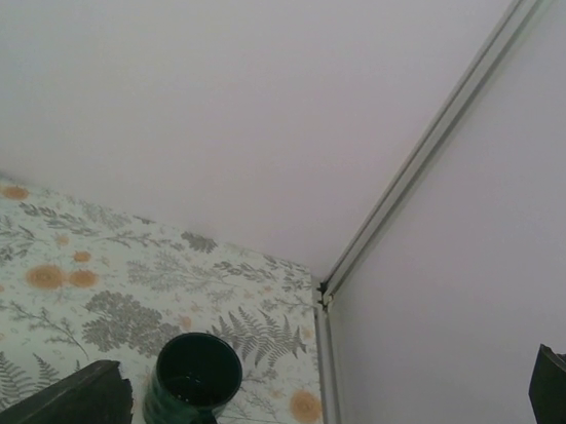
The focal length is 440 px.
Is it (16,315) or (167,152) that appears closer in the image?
(16,315)

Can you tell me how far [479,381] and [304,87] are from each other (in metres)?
0.408

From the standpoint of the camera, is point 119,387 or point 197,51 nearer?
point 119,387

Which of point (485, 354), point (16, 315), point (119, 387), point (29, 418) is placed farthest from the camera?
point (16, 315)

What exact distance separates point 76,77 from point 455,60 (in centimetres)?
48.3

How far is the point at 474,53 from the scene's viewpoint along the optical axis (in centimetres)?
55.3

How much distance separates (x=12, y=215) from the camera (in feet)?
2.060

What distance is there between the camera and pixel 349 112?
0.606 meters

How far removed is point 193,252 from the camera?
708 millimetres

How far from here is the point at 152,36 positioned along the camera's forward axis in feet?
1.804

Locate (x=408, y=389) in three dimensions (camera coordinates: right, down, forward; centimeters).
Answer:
(15.0, 21.3, 50.8)

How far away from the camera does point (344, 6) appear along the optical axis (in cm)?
52.3

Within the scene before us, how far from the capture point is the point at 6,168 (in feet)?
2.195

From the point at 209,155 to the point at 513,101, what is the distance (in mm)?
408

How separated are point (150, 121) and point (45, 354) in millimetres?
311

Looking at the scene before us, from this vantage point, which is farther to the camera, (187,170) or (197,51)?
(187,170)

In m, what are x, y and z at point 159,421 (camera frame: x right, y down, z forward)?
(-0.124, 0.214, 0.456)

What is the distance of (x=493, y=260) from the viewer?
0.443m

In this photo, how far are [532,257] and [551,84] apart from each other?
0.624ft

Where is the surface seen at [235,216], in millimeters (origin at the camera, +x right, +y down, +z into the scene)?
(-73, 7, 719)

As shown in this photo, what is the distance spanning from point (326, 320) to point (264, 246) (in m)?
0.163

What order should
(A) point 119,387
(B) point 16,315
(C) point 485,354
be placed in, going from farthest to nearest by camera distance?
1. (B) point 16,315
2. (C) point 485,354
3. (A) point 119,387

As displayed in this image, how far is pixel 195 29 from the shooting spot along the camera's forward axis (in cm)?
54.4
